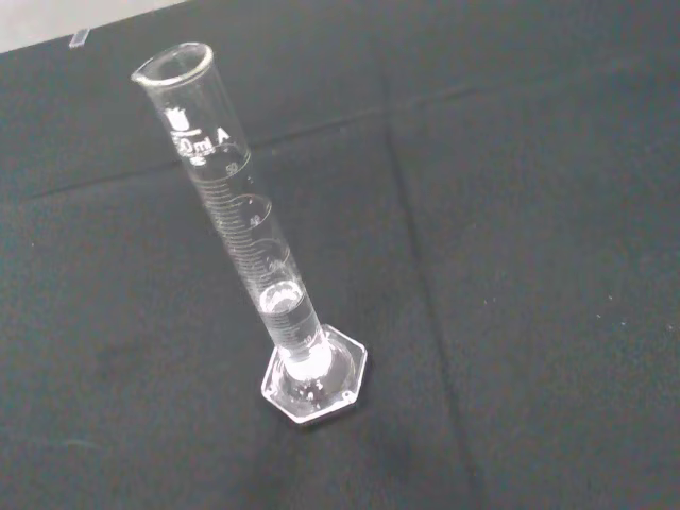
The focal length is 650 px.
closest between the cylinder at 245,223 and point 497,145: cylinder at 245,223
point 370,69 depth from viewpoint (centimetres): 59.5
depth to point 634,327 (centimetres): 34.7
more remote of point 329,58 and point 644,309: point 329,58
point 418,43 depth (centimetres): 61.0
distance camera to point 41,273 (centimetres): 49.2
